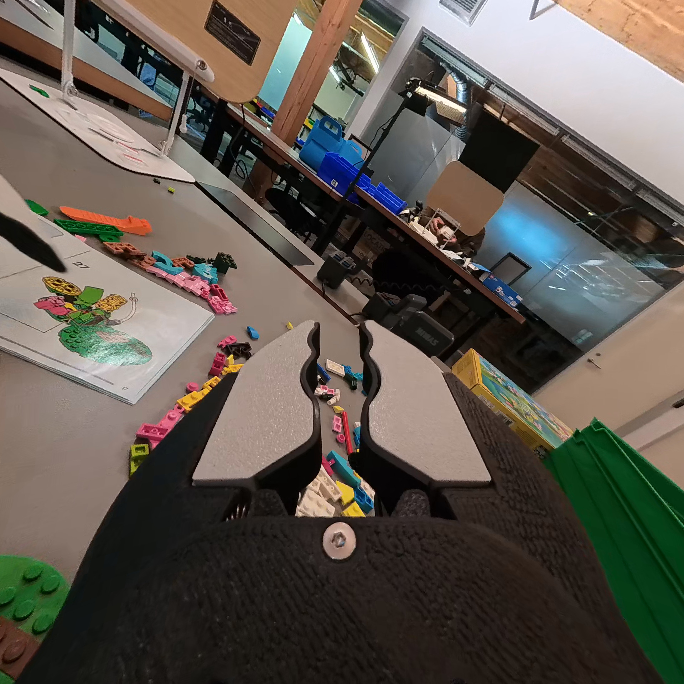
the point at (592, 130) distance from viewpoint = 2.77 metres.
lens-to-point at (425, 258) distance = 1.68 metres.
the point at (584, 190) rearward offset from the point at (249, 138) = 1.11 metres.
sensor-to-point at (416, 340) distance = 0.45 metres.
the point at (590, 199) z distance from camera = 3.02 metres.
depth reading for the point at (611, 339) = 3.18 metres.
